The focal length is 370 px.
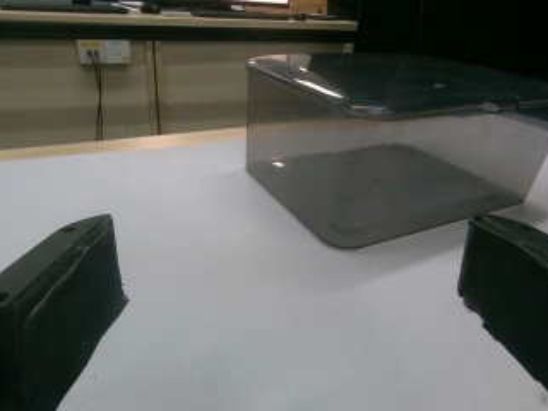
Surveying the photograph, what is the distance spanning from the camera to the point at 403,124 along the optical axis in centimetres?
22.7

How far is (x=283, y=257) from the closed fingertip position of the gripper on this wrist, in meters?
0.140

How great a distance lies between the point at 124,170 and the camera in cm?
34.5

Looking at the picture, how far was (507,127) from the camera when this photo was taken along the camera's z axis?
280 mm

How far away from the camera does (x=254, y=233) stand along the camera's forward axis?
0.895 feet

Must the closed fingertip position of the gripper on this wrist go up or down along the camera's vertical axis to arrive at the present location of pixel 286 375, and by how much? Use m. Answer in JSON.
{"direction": "down", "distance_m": 0.072}

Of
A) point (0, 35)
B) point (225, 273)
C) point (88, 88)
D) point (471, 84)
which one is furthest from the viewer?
point (88, 88)

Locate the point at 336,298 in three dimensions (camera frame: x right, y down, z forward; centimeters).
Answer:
(3.6, 5.5, 22.2)

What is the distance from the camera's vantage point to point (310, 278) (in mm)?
236

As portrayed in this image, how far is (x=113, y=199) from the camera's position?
0.975 ft

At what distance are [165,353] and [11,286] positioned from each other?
13.4cm

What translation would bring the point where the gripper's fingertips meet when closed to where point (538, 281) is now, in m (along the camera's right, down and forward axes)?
(0.049, 0.007, -0.039)

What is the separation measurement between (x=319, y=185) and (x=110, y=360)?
166mm

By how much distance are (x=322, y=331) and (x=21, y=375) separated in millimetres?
163

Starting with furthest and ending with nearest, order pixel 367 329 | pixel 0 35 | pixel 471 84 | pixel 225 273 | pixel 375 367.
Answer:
pixel 0 35
pixel 471 84
pixel 225 273
pixel 367 329
pixel 375 367

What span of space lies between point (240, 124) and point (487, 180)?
4.767ft

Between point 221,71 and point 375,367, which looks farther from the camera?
point 221,71

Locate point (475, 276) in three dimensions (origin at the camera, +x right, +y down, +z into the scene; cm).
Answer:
(4.9, 1.7, 9.3)

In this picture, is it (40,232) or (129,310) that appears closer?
(129,310)

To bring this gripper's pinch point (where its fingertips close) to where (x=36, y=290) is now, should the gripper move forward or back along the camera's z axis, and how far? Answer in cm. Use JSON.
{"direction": "back", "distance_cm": 5.5}

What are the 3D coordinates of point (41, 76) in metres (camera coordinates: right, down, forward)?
(-0.777, -0.433, 1.193)

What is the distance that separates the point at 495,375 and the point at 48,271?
20.4 centimetres

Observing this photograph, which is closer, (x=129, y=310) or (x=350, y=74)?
(x=129, y=310)

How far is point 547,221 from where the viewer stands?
329 millimetres

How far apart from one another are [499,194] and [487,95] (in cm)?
10.2

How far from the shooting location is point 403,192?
25.8 cm

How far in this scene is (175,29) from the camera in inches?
40.22
